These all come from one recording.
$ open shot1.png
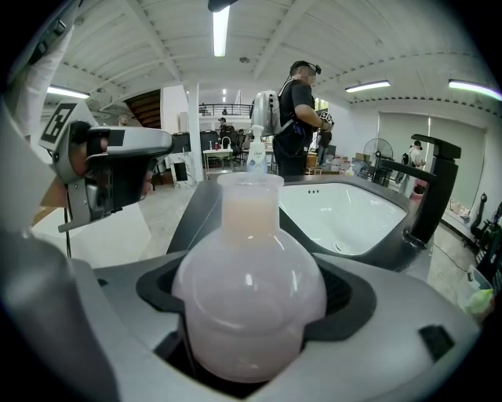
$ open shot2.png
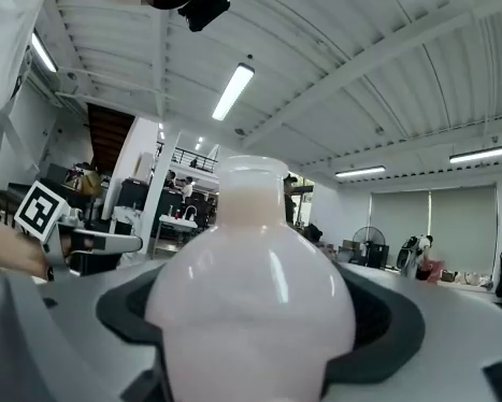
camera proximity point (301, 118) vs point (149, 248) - Point (301, 118)
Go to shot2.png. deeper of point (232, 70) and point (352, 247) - Point (352, 247)
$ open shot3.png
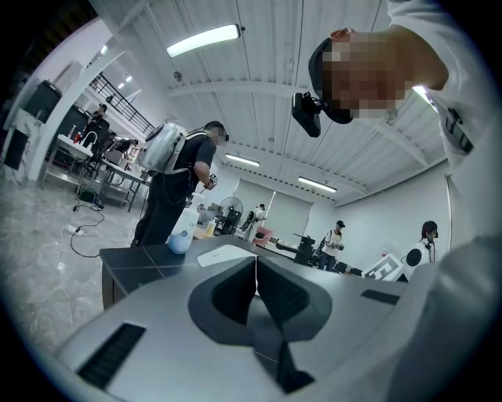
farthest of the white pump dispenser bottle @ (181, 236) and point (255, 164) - Point (255, 164)
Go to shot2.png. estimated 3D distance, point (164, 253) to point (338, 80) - 397.4 cm
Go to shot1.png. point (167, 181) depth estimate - 278.9 cm
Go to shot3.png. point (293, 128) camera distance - 207.2 cm
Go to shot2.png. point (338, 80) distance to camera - 127.0 cm
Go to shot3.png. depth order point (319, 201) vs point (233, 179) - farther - Point (233, 179)
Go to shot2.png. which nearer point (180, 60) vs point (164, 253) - Point (180, 60)
